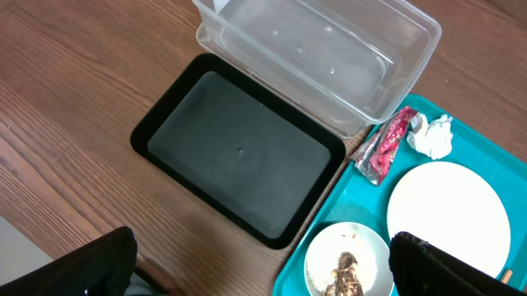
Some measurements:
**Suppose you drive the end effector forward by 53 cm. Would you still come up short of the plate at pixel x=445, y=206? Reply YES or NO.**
NO

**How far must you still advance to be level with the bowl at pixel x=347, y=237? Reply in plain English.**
Only counting the approach direction, the bowl is forward of the fingertip plane by 21.8 cm.

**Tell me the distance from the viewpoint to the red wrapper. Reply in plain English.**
In this image, the depth of the red wrapper is roughly 39.9 cm.

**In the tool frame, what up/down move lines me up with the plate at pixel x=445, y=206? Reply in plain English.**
In the gripper's frame, the vertical correction needed to align with the plate at pixel x=445, y=206 is 18.9 cm down.

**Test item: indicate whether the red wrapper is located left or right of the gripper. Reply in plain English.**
Relative to the gripper, the red wrapper is on the right.

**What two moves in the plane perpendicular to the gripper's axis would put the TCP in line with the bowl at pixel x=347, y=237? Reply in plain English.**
Aligning the claw with the bowl at pixel x=347, y=237 in the tool frame takes 11.9 cm right and 21.1 cm down.

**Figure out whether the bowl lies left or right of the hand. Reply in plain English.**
Measured against the claw, the bowl lies right.

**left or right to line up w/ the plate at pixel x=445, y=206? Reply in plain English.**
The plate at pixel x=445, y=206 is positioned to the gripper's right.

